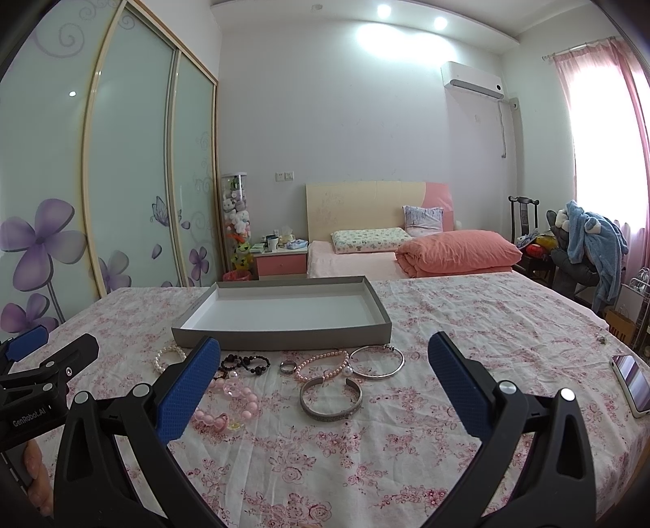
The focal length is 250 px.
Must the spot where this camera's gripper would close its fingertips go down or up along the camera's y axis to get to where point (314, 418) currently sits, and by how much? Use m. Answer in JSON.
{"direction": "down", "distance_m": 0.119}

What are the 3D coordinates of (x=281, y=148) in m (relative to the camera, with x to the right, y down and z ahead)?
(-0.413, -1.119, 2.223)

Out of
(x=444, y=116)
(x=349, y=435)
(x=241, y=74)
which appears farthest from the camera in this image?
(x=444, y=116)

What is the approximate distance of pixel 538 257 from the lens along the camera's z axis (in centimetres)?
166.1

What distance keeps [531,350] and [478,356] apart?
98 mm

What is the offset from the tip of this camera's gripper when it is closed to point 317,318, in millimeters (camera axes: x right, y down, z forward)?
(-14, 57, 293)

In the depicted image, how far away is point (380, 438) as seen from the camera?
0.186 metres

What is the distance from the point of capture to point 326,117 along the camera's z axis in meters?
2.155

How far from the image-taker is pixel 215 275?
2227 millimetres

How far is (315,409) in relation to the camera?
229 millimetres

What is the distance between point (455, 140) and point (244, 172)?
87.90 inches

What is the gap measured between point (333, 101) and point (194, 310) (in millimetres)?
2419

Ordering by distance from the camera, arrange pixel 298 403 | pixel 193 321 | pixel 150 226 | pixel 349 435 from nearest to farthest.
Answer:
1. pixel 349 435
2. pixel 298 403
3. pixel 193 321
4. pixel 150 226

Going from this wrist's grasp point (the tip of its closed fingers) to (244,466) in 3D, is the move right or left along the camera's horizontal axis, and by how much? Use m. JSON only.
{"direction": "left", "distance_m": 0.071}

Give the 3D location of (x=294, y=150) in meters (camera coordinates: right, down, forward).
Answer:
(-0.290, -1.095, 2.235)

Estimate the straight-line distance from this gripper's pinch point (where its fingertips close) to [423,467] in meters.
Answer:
0.159

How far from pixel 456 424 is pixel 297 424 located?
159 mm

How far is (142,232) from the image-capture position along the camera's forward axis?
1170 mm

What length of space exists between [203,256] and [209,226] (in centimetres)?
31.6

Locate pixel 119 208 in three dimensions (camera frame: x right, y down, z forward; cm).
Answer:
(-106.0, -28.3, 95.3)

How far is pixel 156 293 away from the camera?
0.550 m

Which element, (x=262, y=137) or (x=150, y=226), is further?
(x=262, y=137)

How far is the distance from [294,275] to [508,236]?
8.653 feet

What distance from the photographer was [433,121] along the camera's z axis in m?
2.177

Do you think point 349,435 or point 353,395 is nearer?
point 349,435

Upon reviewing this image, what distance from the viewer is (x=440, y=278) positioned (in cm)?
57.8

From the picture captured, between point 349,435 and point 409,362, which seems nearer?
point 349,435
